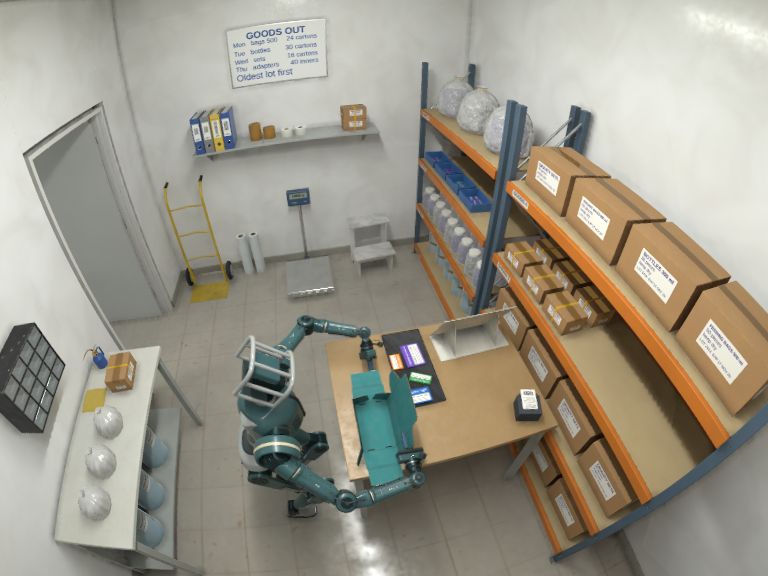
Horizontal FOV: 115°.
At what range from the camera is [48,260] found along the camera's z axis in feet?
4.977

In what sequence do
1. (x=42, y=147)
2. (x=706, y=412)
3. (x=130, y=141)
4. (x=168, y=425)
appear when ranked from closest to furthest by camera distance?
(x=706, y=412) < (x=42, y=147) < (x=168, y=425) < (x=130, y=141)

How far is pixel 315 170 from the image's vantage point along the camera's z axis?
3444 mm

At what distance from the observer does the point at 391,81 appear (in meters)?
3.038

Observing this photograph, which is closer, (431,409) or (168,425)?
(431,409)

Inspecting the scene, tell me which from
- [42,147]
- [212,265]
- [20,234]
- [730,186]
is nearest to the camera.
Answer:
[730,186]

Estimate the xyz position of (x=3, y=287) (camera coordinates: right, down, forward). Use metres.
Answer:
(-1.747, -0.002, 1.130)

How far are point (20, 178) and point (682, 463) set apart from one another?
3368 mm

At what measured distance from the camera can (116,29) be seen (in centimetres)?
208.8

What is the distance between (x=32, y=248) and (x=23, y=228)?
12.2 centimetres

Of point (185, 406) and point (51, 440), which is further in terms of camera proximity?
point (185, 406)

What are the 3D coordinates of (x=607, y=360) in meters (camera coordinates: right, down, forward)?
(1.071, 0.347, 1.593)

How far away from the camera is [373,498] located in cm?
130.4

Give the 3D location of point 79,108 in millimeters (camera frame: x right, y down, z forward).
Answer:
(-2034, -1199, 1777)

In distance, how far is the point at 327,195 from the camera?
3644mm

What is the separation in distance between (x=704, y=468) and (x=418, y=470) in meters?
1.076

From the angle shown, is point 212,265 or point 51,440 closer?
point 51,440

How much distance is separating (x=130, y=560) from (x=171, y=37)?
3745 millimetres

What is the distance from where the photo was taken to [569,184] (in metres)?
1.533

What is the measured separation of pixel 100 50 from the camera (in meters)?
1.927

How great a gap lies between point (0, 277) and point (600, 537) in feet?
10.036

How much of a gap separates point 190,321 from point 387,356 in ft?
7.435

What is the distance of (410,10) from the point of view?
2.634 m
